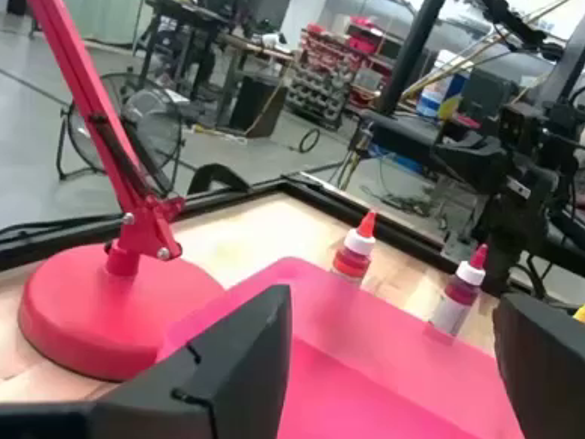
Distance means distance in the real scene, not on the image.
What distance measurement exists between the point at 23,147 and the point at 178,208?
2640 mm

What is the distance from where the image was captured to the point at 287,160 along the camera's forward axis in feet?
12.061

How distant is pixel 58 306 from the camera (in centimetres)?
35.4

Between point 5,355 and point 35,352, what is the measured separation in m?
0.017

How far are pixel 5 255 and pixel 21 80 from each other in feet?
12.177

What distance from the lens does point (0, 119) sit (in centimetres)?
290.6

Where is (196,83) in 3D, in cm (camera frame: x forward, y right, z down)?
(376.3, -69.9, -101.2)

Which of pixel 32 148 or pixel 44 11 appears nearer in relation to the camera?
pixel 44 11

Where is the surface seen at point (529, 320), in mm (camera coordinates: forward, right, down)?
(84, 43, 18)

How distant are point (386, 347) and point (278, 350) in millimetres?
349

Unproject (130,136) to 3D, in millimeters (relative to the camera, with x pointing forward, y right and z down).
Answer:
(393, -122, -64)

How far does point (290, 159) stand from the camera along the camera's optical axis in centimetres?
373.1

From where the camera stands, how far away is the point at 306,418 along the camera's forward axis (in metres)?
0.349

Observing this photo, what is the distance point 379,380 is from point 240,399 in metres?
0.374

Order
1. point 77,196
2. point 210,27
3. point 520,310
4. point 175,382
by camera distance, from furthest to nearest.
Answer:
point 210,27
point 77,196
point 520,310
point 175,382

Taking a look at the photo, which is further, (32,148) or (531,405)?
(32,148)

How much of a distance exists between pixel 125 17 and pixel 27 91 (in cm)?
118.9

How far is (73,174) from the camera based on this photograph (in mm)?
2533

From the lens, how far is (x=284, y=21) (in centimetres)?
436.5

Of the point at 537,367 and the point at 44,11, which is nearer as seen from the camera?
the point at 537,367

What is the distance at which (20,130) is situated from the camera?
2.859m

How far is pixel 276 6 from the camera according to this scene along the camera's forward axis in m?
4.189

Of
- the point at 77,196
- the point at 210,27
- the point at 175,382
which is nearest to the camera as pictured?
the point at 175,382
